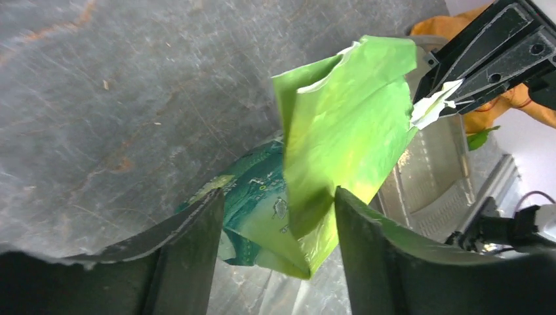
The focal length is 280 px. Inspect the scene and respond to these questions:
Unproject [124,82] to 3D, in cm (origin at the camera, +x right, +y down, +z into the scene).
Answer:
(-17.6, -8.4, 31.3)

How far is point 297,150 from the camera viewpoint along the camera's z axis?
11.9cm

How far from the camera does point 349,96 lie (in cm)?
13.5

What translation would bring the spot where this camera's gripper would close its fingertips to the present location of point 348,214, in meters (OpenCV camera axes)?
(0.030, 0.005, -0.029)

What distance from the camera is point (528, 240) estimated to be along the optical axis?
1.868 feet

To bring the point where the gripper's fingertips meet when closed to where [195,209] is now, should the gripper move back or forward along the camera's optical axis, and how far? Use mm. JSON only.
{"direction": "back", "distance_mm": 38}

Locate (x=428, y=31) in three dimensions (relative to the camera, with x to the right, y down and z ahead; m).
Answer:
(0.310, -0.270, 0.596)

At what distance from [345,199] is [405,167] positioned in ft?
1.554

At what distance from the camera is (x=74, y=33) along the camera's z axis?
0.962 feet

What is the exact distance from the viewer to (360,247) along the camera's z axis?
0.101m

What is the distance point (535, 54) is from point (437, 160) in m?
0.380

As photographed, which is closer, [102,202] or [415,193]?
[102,202]

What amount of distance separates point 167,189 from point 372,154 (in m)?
0.241

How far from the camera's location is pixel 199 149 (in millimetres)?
350

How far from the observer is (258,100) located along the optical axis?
1.313ft

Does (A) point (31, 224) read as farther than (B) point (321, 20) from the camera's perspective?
No

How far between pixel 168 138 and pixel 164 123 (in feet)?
0.060

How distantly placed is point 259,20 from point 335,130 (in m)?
0.342

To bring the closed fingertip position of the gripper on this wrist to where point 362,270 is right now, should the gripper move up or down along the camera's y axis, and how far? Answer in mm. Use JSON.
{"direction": "down", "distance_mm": 21}

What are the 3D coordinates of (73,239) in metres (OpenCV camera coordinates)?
(-0.204, 0.080, 0.274)

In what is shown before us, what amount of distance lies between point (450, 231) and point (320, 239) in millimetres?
439

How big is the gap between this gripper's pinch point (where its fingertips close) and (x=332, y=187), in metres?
0.029

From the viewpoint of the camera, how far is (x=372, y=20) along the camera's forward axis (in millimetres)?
560

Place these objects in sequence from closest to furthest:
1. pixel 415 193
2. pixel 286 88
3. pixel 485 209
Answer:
pixel 286 88 → pixel 415 193 → pixel 485 209

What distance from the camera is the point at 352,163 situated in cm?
16.4

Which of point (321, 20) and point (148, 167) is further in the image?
point (321, 20)

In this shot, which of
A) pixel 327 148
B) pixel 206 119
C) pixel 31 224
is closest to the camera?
pixel 327 148
